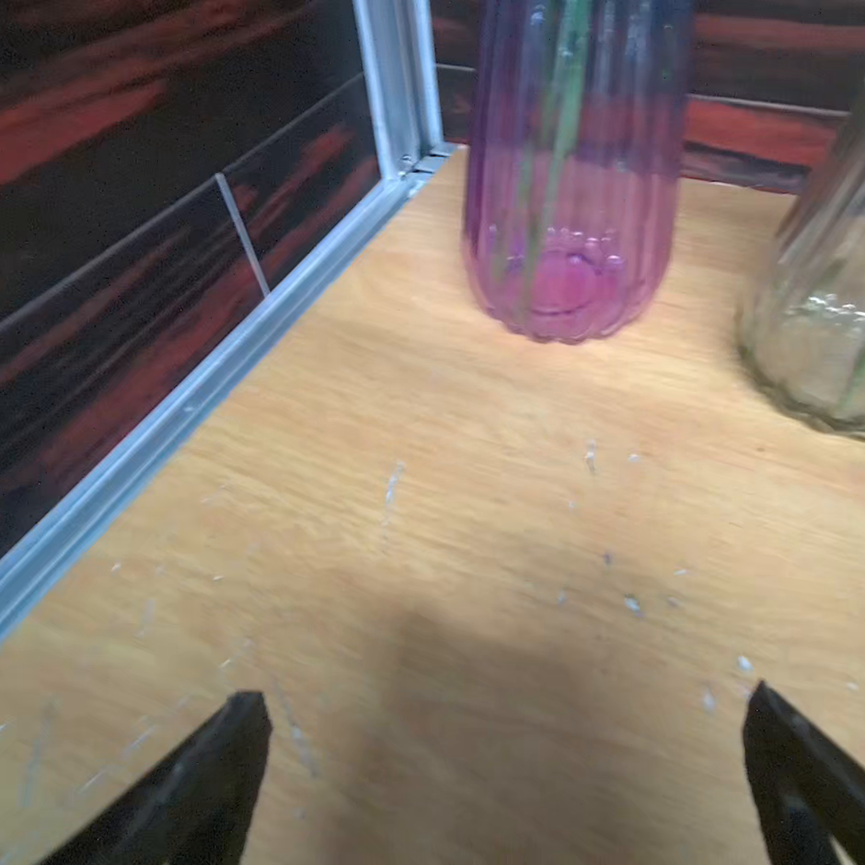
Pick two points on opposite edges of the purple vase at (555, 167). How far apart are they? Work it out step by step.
Physical size ≈ 9.3 cm
Edges: (469, 161), (680, 176)
Size in the image = √((680 − 469)² + (176 − 161)²) = 212 px
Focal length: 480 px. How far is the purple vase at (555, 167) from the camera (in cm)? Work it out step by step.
Distance from the camera = focal length × physical size / size in the image = 480 × 9.3 / 212 = 21.1 cm
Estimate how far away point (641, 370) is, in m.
0.24
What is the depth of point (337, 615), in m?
0.17
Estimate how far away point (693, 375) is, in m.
0.24
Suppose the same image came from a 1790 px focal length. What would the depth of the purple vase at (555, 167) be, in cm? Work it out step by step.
Distance from the camera = focal length × physical size / size in the image = 1790 × 9.3 / 212 = 78.5 cm
